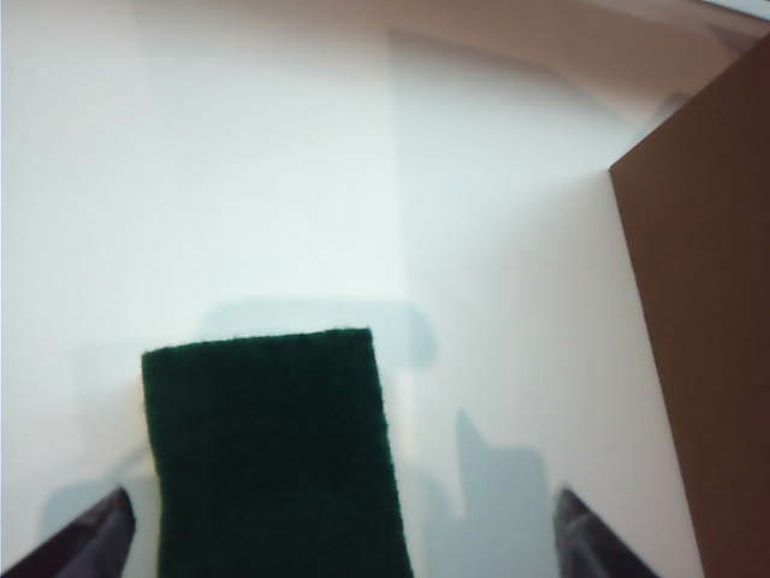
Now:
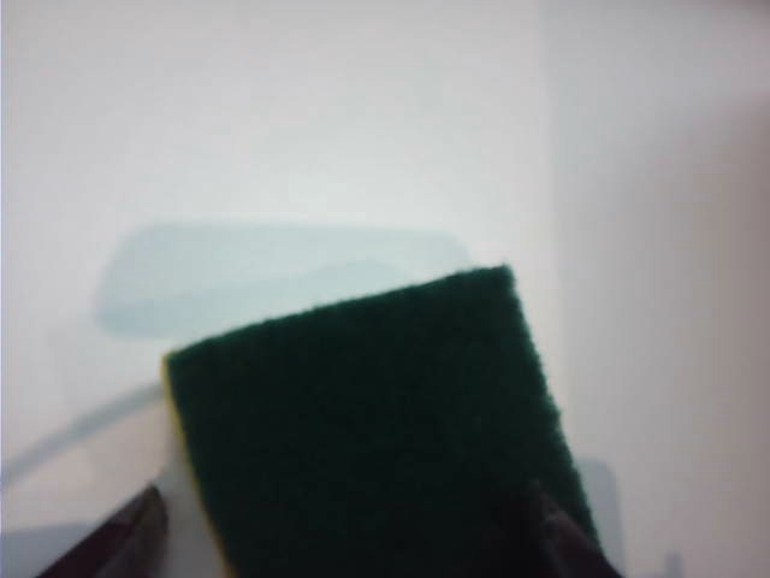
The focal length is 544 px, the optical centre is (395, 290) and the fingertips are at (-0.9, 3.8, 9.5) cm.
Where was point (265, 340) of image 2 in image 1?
[201, 353]
